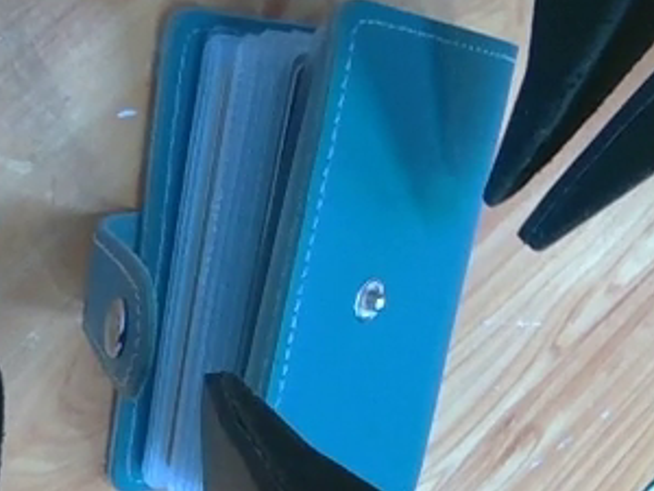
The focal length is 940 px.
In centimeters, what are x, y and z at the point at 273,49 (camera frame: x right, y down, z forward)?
(-1.0, -3.6, 17.5)

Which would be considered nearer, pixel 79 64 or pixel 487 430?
pixel 79 64

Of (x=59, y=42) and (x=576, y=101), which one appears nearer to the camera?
(x=576, y=101)

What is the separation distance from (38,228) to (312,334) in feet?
0.188

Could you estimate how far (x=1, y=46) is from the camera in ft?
0.543

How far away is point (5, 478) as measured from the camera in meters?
0.188

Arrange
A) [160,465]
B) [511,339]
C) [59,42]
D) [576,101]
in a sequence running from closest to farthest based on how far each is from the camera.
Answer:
[576,101], [59,42], [160,465], [511,339]

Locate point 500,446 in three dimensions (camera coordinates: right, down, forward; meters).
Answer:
(0.046, 0.056, 0.279)

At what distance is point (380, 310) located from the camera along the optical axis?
18.7 cm

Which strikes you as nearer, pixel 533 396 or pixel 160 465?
pixel 160 465

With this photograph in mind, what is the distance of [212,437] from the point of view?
118mm

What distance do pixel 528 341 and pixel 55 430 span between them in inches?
5.40

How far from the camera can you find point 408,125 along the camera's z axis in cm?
17.7

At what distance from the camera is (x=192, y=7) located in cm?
18.7

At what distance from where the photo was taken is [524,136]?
0.531 feet

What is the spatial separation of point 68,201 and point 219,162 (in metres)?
0.031

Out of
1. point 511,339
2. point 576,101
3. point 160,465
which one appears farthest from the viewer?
point 511,339

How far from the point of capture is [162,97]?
0.603 feet

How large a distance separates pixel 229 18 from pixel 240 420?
100mm

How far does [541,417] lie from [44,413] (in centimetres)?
15.2

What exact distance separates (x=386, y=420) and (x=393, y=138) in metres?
0.061

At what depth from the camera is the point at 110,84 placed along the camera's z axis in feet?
0.593

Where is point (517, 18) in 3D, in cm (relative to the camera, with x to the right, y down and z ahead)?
(4.3, -5.4, 24.1)
